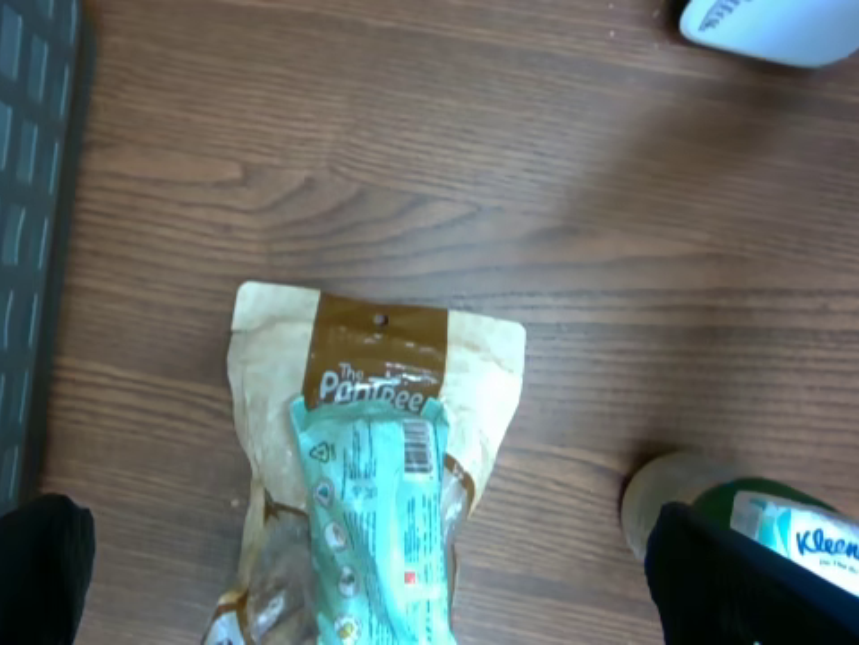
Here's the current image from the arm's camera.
<question>I need to point straight at the Kleenex pack @ x=816, y=536. How much left/right, how much up/down?</question>
<answer>Adjust 16.0 centimeters to the right and 8.4 centimeters down.</answer>
<question>Approach-axis distance from fingertips to the Kleenex pack @ x=816, y=536, please.</question>
<answer>About 7.9 centimeters along the axis.</answer>
<question>How far in front of the end effector tip, along its axis, is the brown snack bag @ x=380, y=387?</question>
<answer>Roughly 17.2 centimeters.</answer>
<question>How far across, left or right, is the brown snack bag @ x=380, y=387 from the jaws?</question>
<answer>0.9 centimeters to the right, approximately.</answer>
